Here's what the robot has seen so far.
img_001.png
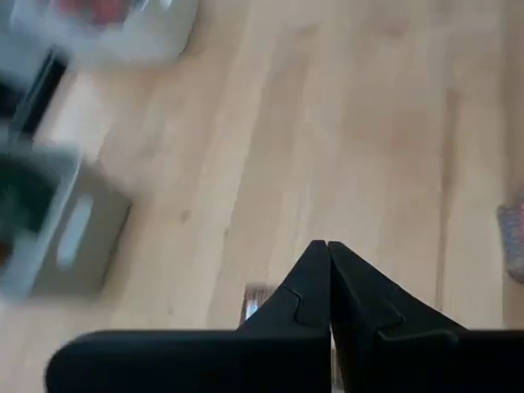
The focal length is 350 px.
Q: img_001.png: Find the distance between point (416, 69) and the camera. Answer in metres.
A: The distance between the lens and point (416, 69) is 0.343 meters.
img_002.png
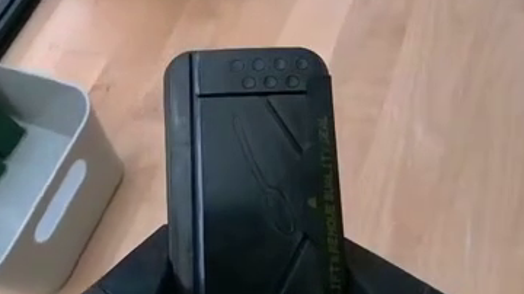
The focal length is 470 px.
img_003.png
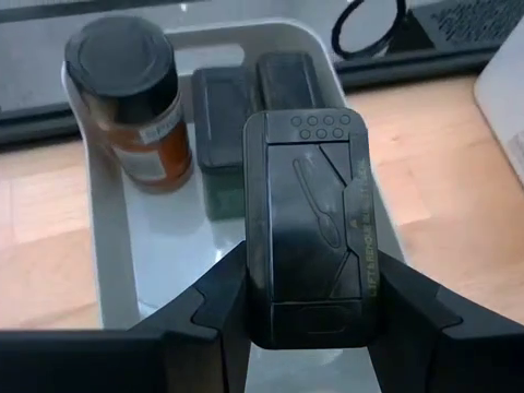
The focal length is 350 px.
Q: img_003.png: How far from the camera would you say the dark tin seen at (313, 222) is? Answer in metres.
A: The camera sees the dark tin seen at (313, 222) at a depth of 0.081 meters.
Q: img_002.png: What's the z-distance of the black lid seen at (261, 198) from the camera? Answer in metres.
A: The distance between the lens and the black lid seen at (261, 198) is 0.081 meters.
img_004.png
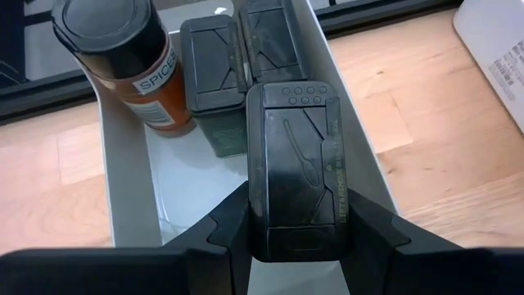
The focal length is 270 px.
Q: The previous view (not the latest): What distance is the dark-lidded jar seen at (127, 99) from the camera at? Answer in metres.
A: The dark-lidded jar seen at (127, 99) appears at a camera distance of 0.145 meters.
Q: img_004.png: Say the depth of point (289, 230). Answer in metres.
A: Measured from the camera, point (289, 230) is 0.078 meters away.
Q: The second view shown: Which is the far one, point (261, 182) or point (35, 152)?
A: Depth comparison of point (261, 182) and point (35, 152): the farther is point (35, 152).
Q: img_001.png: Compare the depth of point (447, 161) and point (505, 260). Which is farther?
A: From the camera's viewpoint, the farther of point (447, 161) and point (505, 260) is point (447, 161).
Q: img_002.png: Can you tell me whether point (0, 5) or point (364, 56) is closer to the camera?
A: Comparing point (0, 5) and point (364, 56), the smaller distance from the camera belongs to point (364, 56).
